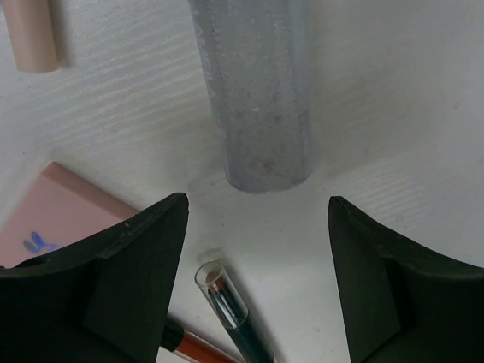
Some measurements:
Toward the pink compact at 57,212, the peach stick at 31,25 must move in the image in this vertical direction: down.
To avoid the pink compact at 57,212, the gripper should sidestep right.
Best lateral move for the gripper to clear the peach stick at 31,25: right.
